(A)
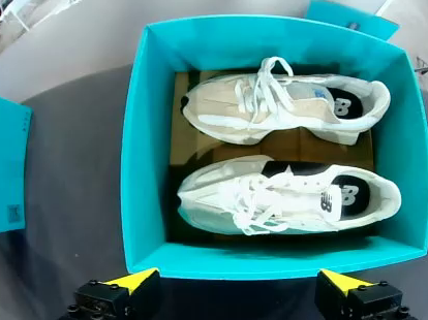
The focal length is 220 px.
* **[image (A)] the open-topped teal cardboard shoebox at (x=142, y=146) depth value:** 244 mm.
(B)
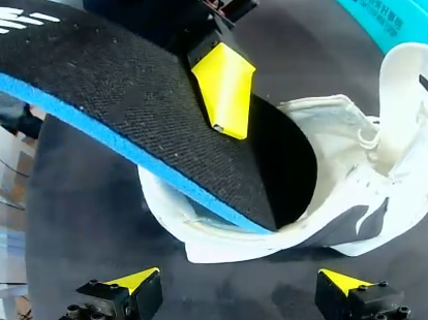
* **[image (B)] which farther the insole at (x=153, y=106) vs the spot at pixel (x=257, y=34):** The spot at pixel (x=257, y=34).
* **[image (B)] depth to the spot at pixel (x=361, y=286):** 61 mm.
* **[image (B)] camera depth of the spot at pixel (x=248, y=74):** 96 mm.
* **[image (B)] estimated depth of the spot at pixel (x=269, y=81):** 268 mm.
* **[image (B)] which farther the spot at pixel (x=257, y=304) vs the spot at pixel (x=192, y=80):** The spot at pixel (x=257, y=304).
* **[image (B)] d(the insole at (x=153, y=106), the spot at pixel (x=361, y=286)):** 101 mm.
